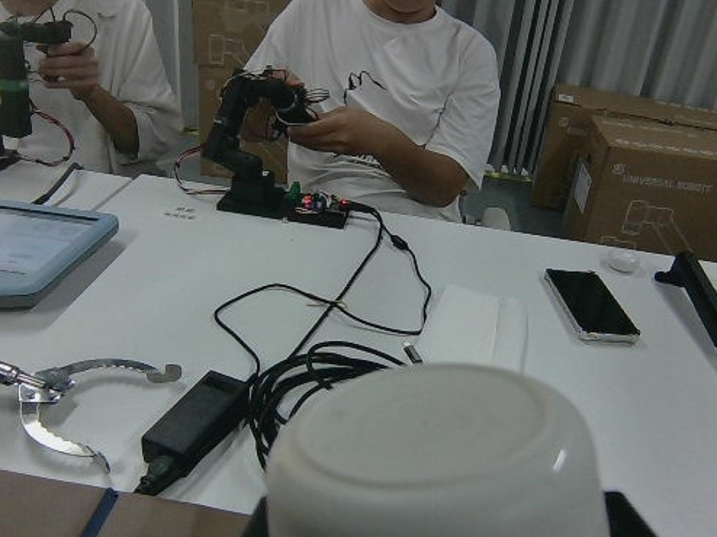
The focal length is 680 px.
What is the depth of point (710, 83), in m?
3.04
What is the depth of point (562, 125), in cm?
285.9
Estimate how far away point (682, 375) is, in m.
0.80
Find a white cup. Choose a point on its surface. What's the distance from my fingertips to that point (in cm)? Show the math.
Where the fingertips would meet: at (438, 523), depth ≈ 16.0 cm
White cup: at (436, 501), depth ≈ 9.7 cm
Ahead = object depth - fingertip depth = 9.7 - 16.0 = -6.3 cm
Right of the fingertips ≈ -0.5 cm
Down from the fingertips ≈ -2.6 cm
Distance = √(ahead² + right² + down²) = √((-6.3)² + (-0.5)² + (-2.6)²) = 6.8 cm
